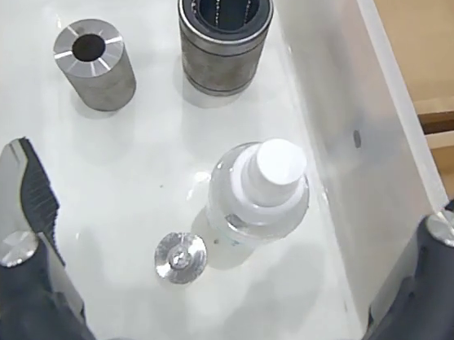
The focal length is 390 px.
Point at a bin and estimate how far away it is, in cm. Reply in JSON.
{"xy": [373, 41], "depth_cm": 18.1}
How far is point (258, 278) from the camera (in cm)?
23.0
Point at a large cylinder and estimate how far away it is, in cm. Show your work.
Position in the image: (225, 34)
Endpoints: (179, 31), (267, 31)
Size in the image = 267 - 179 = 88 px
True size ≈ 4.7 cm
Distance from the camera = focal length · true size / size in the image = 390 · 4.7 / 88 = 20.8 cm
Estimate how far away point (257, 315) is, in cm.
22.3
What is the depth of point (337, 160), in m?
0.242
